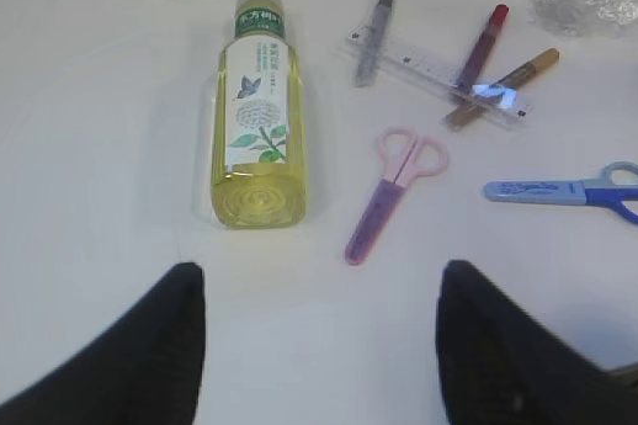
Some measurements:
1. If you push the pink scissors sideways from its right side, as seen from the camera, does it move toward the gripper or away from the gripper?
toward the gripper
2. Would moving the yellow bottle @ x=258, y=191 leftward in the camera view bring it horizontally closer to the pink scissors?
no
